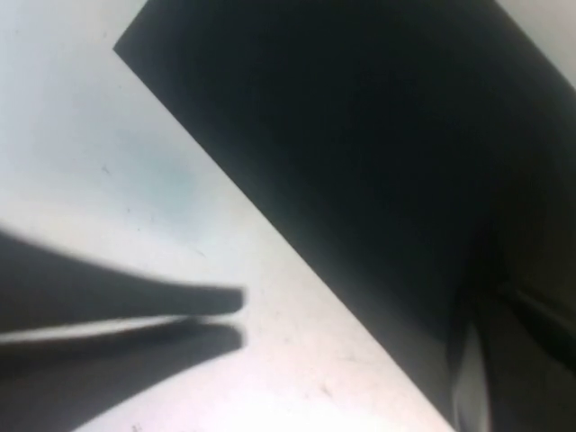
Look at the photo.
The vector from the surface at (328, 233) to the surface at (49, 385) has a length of 9 cm.
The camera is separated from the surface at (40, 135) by 19 cm.
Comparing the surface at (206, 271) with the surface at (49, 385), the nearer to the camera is the surface at (49, 385).
